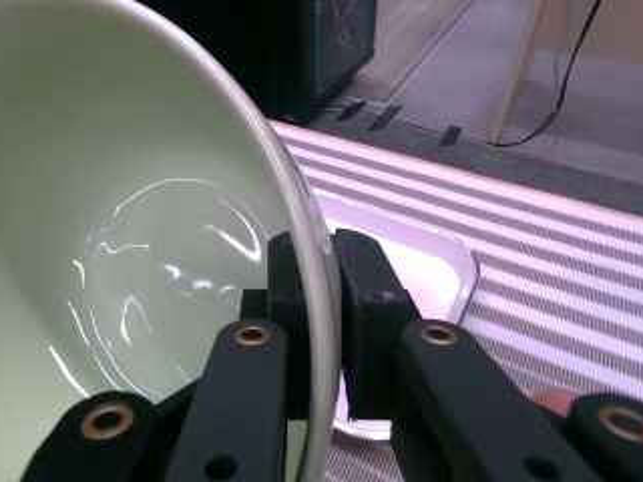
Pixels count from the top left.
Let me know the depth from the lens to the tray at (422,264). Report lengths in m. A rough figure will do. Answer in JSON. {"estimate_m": 0.3}
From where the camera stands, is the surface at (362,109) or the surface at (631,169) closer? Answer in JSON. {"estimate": "surface at (631,169)"}
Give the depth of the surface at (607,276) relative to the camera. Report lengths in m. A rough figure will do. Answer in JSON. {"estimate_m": 0.3}
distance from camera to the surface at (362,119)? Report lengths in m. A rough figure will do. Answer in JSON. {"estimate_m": 1.6}
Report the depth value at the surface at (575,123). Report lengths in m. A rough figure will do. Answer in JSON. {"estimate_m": 1.6}
